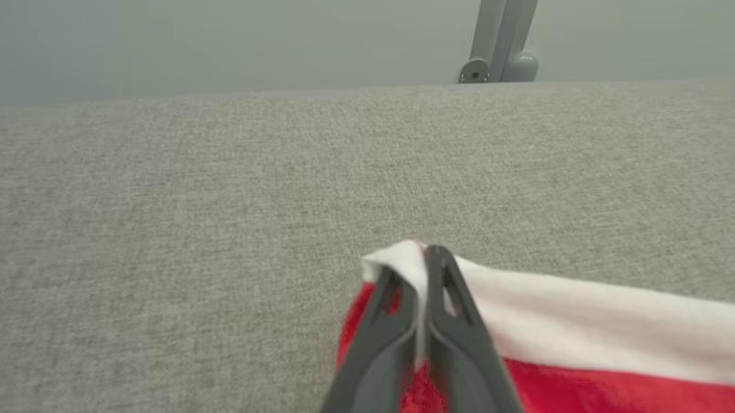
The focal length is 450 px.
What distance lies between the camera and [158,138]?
0.190 m

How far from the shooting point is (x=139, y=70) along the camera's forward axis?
1.575 feet

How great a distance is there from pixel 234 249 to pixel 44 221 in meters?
0.064

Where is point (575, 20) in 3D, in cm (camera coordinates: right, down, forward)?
(24.5, -21.9, 51.3)

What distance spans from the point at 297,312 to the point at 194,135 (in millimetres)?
105

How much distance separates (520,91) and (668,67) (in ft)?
1.562

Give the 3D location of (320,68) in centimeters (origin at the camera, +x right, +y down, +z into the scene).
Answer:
(-5.0, -15.2, 50.4)

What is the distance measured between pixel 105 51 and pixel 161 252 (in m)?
0.413

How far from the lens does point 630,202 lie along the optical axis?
0.539ft

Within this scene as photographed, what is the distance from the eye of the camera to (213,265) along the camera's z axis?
136 millimetres

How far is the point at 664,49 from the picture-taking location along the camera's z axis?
0.549 m

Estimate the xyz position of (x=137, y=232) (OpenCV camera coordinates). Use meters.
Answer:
(-0.072, 0.008, 0.145)

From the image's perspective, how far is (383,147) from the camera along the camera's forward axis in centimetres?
18.9

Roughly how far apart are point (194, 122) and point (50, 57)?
0.367 metres

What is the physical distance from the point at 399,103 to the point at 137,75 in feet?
1.230

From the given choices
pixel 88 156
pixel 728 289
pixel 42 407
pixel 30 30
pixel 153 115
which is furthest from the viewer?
pixel 30 30

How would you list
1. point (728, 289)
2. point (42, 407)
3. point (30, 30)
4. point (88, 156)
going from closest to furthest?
point (42, 407), point (728, 289), point (88, 156), point (30, 30)

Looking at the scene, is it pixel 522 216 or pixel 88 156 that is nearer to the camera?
pixel 522 216

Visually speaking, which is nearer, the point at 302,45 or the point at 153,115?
the point at 153,115

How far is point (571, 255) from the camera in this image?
141mm

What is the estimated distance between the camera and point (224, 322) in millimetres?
121

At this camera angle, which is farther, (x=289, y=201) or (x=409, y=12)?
(x=409, y=12)

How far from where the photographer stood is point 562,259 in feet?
0.460
